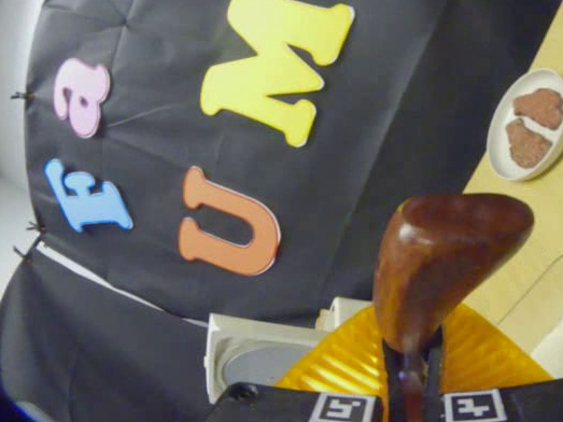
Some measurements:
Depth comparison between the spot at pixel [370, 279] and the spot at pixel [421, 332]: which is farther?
spot at pixel [370, 279]
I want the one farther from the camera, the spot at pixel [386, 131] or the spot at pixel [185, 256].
spot at pixel [185, 256]
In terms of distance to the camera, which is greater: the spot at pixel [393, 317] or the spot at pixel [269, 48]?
spot at pixel [269, 48]
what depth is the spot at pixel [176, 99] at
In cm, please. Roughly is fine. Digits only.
84
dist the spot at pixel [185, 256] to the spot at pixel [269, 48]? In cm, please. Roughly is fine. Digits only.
66
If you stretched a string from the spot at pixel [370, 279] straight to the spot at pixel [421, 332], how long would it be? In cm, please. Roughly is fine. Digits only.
85
